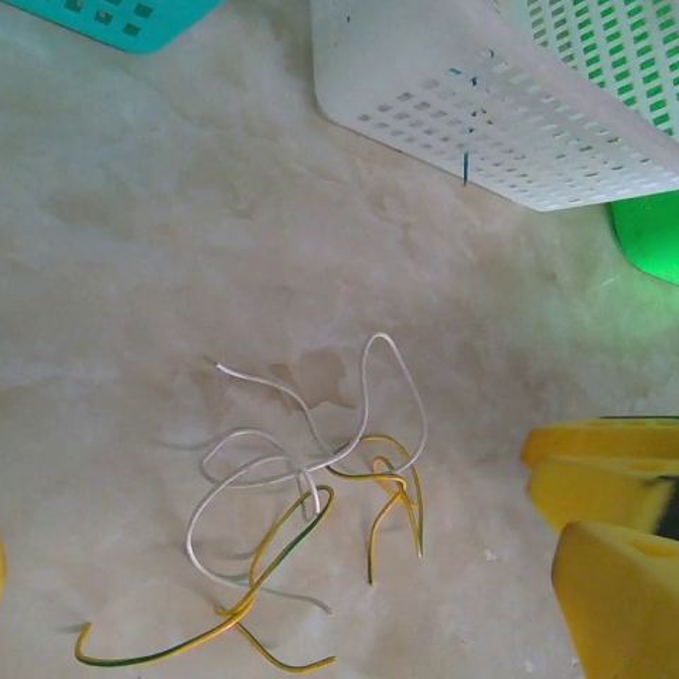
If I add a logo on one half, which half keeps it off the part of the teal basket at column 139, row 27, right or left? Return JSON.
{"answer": "right"}
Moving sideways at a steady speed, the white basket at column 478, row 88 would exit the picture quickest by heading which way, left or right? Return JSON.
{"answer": "right"}
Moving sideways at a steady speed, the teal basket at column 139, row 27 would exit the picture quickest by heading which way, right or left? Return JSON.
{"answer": "left"}
